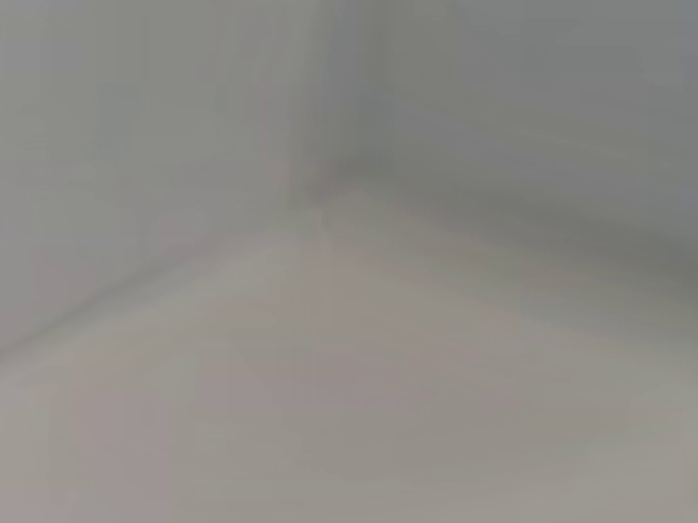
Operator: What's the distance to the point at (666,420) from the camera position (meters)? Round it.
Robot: 0.82 meters
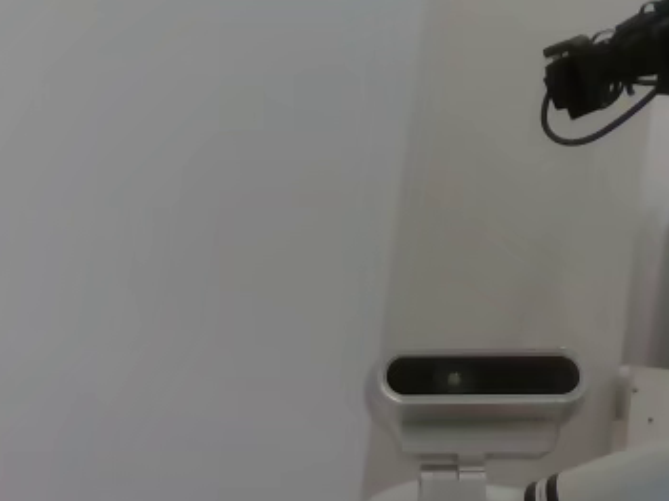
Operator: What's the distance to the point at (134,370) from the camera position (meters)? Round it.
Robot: 0.91 meters
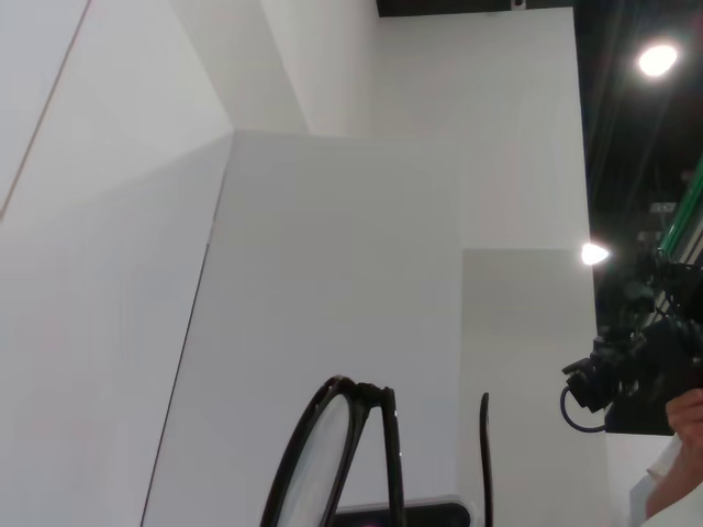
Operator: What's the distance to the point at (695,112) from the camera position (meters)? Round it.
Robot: 3.76 meters
